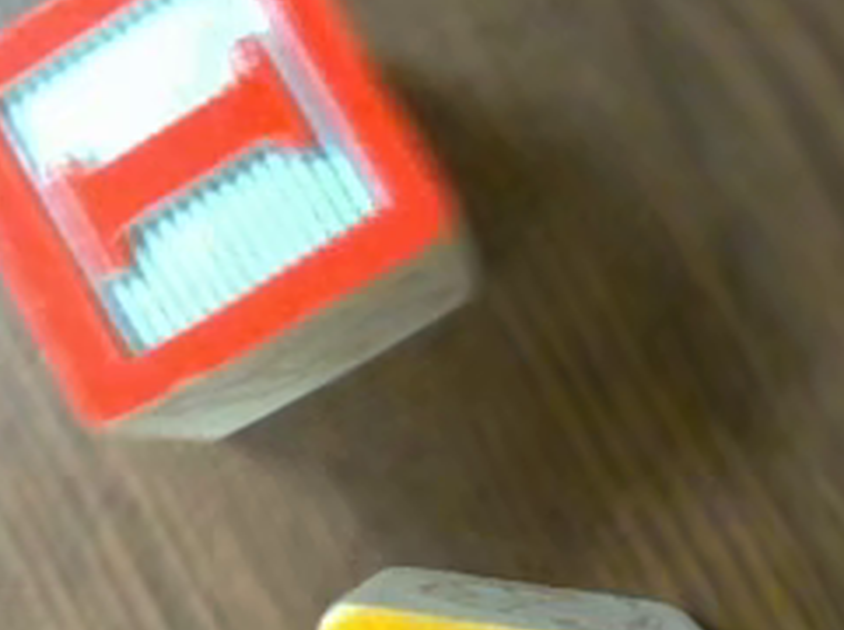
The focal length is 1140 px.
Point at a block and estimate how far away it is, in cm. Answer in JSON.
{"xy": [176, 148], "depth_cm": 8.3}
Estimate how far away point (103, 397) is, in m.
0.083
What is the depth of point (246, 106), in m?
0.083
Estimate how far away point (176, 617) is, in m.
0.113
